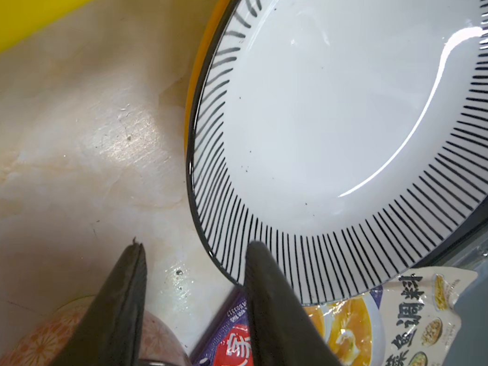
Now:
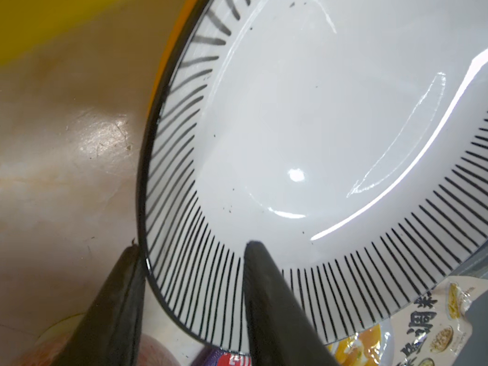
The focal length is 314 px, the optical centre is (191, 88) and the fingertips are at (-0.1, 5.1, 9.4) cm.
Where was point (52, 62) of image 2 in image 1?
[65, 63]
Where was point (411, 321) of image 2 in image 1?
[399, 312]
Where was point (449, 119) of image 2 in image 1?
[427, 111]
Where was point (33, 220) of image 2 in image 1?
[46, 203]
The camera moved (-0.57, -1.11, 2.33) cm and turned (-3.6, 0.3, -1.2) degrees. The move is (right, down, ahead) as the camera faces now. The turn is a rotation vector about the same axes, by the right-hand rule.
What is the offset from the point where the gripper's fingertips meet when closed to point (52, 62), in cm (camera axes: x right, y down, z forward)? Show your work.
In image 1: (65, 63)
Lens distortion: small
Corrected for the turn = (65, 63) rotated by (3.6, -0.3, 1.2) degrees = (63, 40)
Parallax in y = 40 - 62 = -22 px
Pixels from centre = 40 - 88 = -48 px
Depth = (focal length × move down - pixels from centre × move ahead) / parallax = (314 × (-1.11) - (-48) × 2.33) / (-22) = (-348.54 - (-111.84)) / (-22) = -236.7 / (-22) = 10.8 cm
Right of the camera = (x - centre x) × depth / focal length = (52 - 191) × 10.8 / 314 = -4.8 cm
Down from the camera = (y - centre y) × depth / focal length = (62 - 88) × 10.8 / 314 = -0.9 cm
Offset = (right, down, depth) - fingertips = (-4.8, -0.9, 10.8) - (-0.1, 5.1, 9.4) = (-4.7, -6.0, 1.4) cm
Between the fingers? no
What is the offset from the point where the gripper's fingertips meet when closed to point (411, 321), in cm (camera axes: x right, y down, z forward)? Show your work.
In image 1: (399, 312)
Lens distortion: small
Corrected for the turn = (399, 312) rotated by (3.6, -0.3, 1.2) degrees = (384, 287)
Parallax in y = 287 - 321 = -34 px
Pixels from centre = 287 - 88 = 199 px
Depth = (focal length × move down - pixels from centre × move ahead) / parallax = (314 × (-1.11) - 199 × 2.33) / (-34) = (-348.54 - 463.67) / (-34) = -812.21 / (-34) = 23.9 cm
Right of the camera ≈ 16.7 cm
Down from the camera ≈ 16.7 cm
Offset = (right, down, depth) - fingertips = (16.7, 16.7, 23.9) - (-0.1, 5.1, 9.4) = (16.8, 11.6, 14.5) cm
Between the fingers? no
